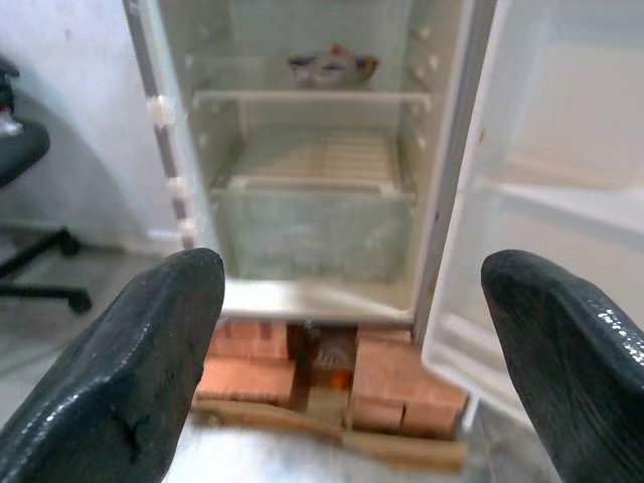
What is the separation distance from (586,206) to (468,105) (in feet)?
0.56

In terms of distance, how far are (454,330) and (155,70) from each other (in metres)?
0.55

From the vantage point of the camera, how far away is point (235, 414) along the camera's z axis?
0.84 m

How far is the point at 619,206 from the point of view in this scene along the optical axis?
412 millimetres

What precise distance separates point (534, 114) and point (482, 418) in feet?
2.28

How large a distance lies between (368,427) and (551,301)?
82.4cm

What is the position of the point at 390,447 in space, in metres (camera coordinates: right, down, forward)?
(0.130, 0.409, 0.787)

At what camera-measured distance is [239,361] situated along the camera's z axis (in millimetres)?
911

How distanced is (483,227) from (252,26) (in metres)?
0.64

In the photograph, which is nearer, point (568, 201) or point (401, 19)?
point (568, 201)

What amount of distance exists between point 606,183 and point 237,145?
25.94 inches

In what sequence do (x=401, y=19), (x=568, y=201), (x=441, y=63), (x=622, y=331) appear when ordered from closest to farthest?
(x=622, y=331) < (x=568, y=201) < (x=441, y=63) < (x=401, y=19)

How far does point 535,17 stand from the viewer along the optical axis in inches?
14.29

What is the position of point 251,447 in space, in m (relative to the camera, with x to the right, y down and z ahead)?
(-0.149, 0.426, 0.818)

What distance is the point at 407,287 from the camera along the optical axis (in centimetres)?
81.5

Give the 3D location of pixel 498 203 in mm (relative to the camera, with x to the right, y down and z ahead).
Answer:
(202, -39, 469)

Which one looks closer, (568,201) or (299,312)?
(568,201)

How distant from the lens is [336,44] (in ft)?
2.75

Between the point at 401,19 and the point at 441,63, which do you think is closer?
the point at 441,63

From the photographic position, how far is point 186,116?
624 millimetres

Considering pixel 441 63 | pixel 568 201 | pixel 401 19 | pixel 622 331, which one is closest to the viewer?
pixel 622 331

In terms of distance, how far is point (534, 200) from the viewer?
1.454 ft

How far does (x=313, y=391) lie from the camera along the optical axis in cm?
91.9
